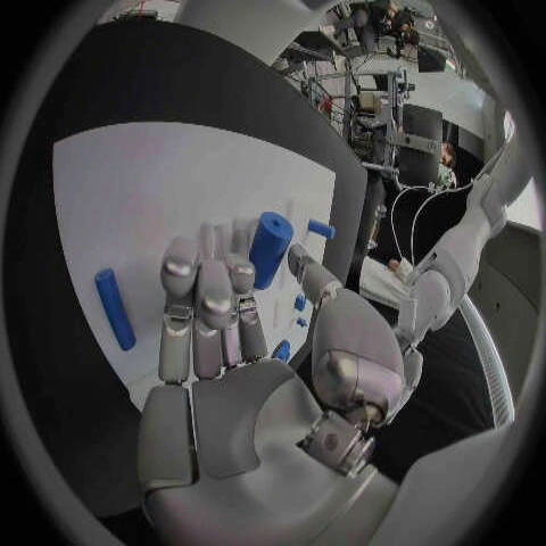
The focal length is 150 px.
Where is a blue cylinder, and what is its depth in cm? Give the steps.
Pixel: (270, 248)
Edges: (252, 247), (284, 256)
Size in pixels = √((284 - 252)² + (256 - 247)²) = 33 px
Actual size ≈ 3.0 cm
Distance = focal length × actual size / size in pixels = 150 × 3.0 / 33 = 13.6 cm
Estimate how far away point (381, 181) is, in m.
1.095
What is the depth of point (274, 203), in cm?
16.7
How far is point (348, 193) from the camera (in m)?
0.364
